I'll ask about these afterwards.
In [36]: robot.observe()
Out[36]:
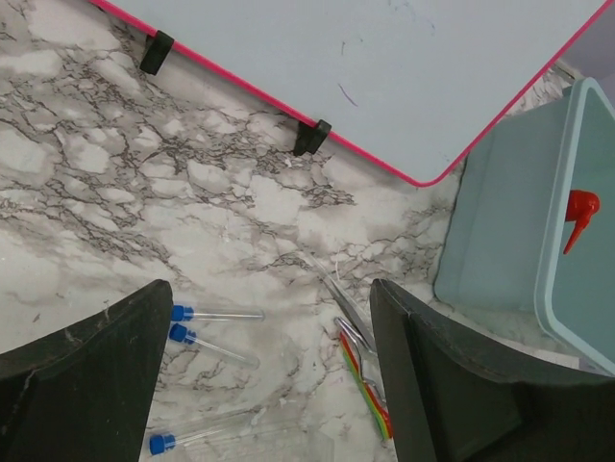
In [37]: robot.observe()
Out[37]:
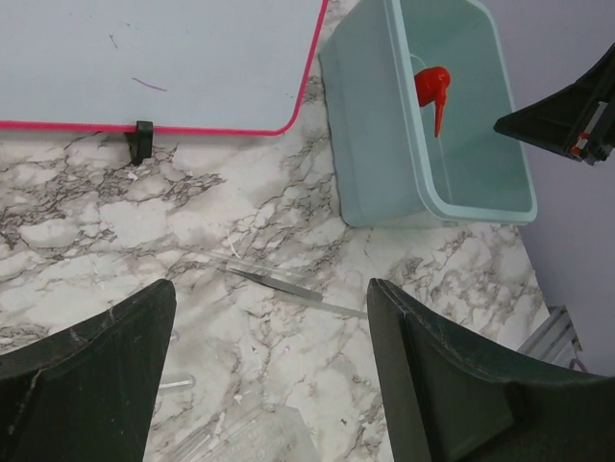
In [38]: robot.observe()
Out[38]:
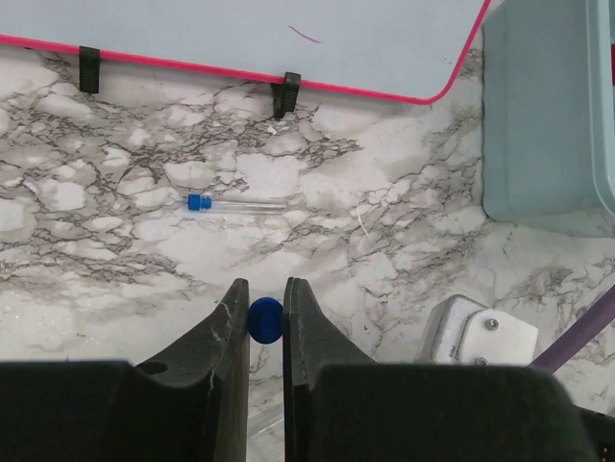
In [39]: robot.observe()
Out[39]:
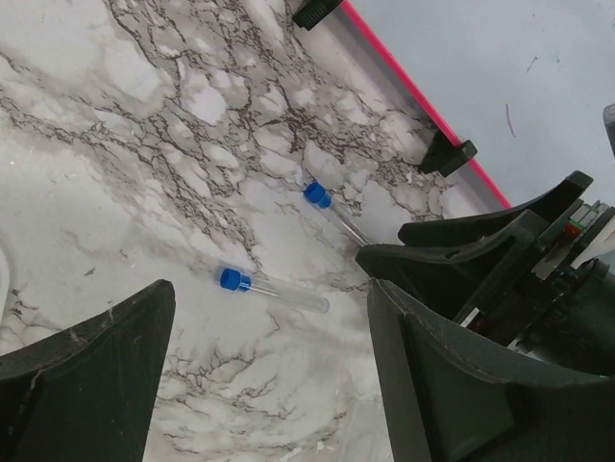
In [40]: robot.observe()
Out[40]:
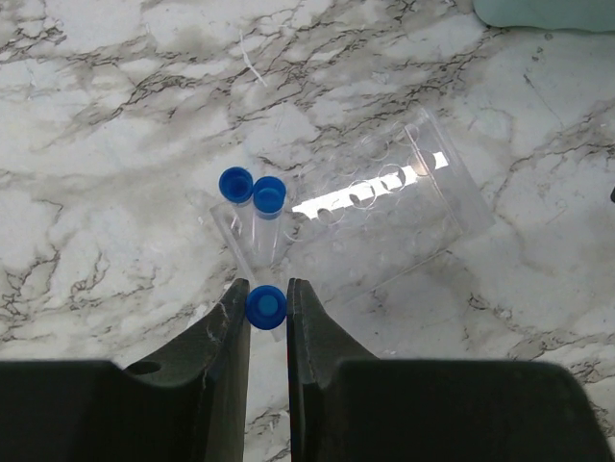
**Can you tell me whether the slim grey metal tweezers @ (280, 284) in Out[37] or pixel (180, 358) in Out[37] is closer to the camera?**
Pixel (180, 358) in Out[37]

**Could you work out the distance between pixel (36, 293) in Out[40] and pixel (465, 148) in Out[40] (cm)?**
27.0 centimetres

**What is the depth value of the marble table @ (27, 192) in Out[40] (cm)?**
23.2 centimetres

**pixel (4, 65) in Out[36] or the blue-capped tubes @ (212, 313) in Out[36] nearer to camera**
Pixel (4, 65) in Out[36]

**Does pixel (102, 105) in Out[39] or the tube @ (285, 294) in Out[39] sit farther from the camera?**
The tube @ (285, 294) in Out[39]

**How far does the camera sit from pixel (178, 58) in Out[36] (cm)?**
34.0 centimetres

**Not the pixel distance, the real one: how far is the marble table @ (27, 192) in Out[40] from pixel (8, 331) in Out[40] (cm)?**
7.9 centimetres

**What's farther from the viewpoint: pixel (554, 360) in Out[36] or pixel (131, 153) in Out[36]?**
Pixel (554, 360) in Out[36]

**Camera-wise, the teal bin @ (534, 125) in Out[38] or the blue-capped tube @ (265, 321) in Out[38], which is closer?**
The blue-capped tube

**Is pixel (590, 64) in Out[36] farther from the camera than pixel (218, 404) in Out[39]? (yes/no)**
Yes

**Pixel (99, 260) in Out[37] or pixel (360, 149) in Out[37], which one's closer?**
Pixel (99, 260) in Out[37]

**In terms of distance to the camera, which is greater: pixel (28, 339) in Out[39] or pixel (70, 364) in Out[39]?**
Pixel (28, 339) in Out[39]

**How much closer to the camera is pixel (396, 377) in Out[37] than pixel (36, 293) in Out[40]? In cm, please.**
11.3 centimetres

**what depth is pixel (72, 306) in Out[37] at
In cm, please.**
31.4 centimetres

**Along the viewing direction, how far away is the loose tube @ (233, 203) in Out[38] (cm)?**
34.4 centimetres

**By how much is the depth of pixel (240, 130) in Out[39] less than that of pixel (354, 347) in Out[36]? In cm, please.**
16.7 centimetres

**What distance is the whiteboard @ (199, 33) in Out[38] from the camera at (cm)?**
30.4 centimetres

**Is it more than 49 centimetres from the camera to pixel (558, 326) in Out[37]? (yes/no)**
Yes

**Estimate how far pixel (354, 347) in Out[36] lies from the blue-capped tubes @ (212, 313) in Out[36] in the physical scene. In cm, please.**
16.0 centimetres

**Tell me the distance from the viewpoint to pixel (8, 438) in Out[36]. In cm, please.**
5.9 centimetres

